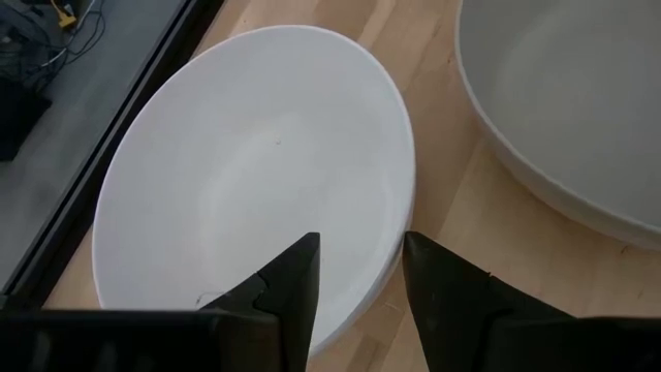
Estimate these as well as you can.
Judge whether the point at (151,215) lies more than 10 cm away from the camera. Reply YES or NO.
YES.
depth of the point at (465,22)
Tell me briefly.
Looks like 13.8 cm.
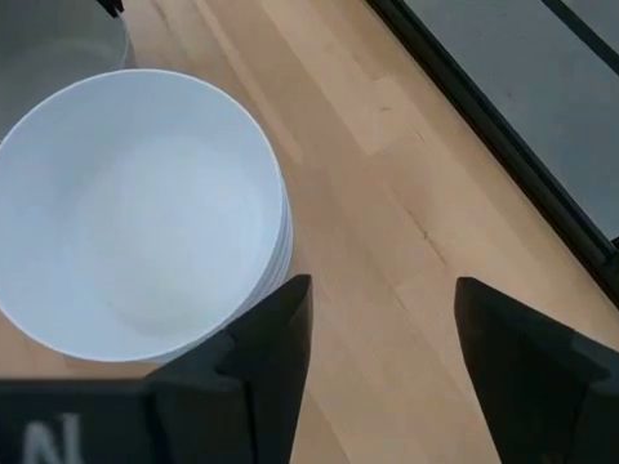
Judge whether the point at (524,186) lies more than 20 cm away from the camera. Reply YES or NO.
YES.
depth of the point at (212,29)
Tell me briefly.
Looks like 41.2 cm.
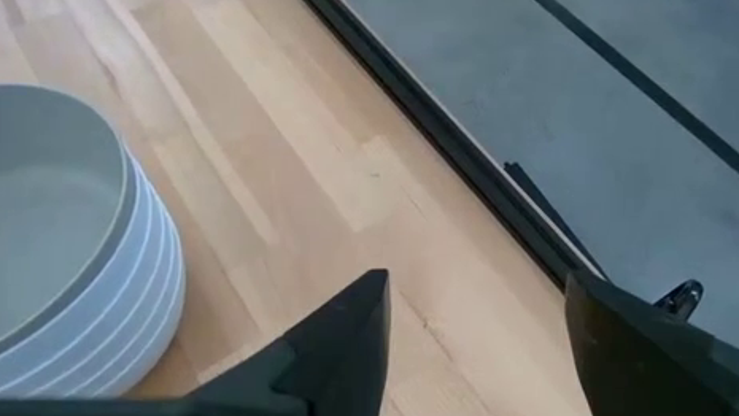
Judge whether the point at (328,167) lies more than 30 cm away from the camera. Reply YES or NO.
YES.
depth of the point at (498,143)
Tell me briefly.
Looks like 153.4 cm.
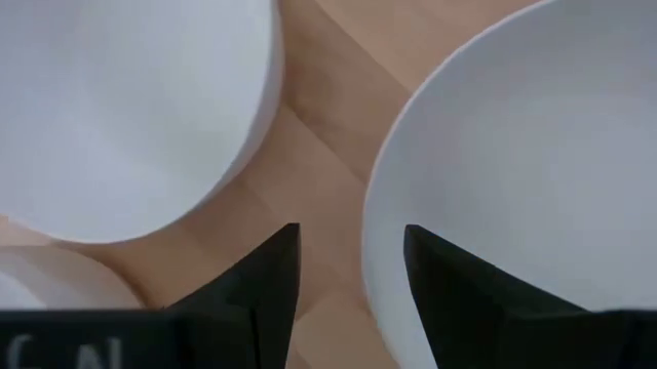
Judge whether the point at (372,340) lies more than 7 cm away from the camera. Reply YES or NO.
YES.
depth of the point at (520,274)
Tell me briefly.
Looks like 15.9 cm.
